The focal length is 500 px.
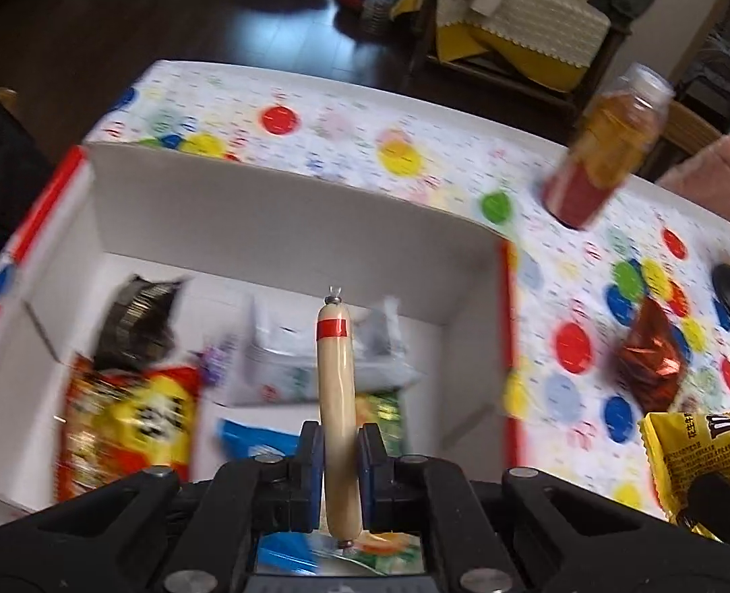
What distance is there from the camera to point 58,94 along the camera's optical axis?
1484 millimetres

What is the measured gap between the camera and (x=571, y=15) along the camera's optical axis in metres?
1.590

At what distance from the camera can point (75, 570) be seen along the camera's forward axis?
0.175ft

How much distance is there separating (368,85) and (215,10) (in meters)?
0.889

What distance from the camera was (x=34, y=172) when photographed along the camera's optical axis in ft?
1.577

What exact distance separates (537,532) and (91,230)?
1.096ft

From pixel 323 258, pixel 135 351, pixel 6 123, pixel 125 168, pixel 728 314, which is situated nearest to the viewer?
pixel 135 351

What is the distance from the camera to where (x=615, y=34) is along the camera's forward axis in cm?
167.1

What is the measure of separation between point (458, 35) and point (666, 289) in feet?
5.400

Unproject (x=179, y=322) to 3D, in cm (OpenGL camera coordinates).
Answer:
(-12.8, -1.7, -33.4)

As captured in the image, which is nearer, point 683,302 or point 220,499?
point 220,499

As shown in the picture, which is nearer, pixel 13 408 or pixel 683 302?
pixel 13 408

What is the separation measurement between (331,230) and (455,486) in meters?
0.245

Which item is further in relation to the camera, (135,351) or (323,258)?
(323,258)

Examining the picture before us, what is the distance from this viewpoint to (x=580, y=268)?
0.470m

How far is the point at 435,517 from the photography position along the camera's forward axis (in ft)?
0.253

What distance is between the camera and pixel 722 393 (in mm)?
432

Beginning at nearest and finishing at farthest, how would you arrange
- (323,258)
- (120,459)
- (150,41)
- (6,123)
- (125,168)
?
(120,459), (125,168), (323,258), (6,123), (150,41)

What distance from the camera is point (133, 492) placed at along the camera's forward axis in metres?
0.080

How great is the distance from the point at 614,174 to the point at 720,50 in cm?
341.5

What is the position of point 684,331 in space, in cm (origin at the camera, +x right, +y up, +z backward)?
(34.5, -3.5, -46.5)

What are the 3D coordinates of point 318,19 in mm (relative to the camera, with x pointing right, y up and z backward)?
(-209, 1335, -2170)

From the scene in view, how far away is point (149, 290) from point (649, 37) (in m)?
2.240
